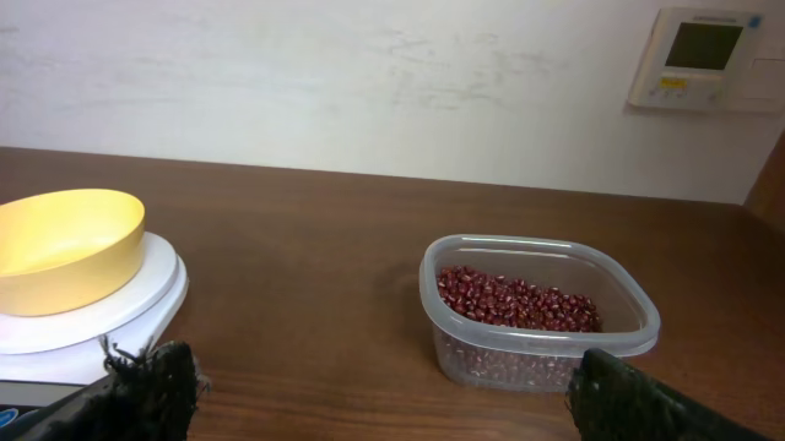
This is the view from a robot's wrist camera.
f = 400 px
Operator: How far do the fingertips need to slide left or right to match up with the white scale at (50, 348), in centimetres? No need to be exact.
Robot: left 23
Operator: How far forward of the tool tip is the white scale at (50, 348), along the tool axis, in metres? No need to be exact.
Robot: 0.13
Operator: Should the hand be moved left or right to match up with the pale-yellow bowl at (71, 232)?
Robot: left
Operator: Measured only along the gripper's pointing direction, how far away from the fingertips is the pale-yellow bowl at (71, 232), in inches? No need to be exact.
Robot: 9
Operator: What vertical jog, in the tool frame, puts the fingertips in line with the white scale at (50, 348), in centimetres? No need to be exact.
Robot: down 12
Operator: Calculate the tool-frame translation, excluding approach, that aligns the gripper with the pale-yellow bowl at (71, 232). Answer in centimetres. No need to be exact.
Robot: left 27 and down 8
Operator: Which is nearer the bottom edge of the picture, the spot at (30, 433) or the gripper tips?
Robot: the spot at (30, 433)
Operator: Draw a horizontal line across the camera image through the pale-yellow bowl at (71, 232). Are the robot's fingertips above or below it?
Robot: below
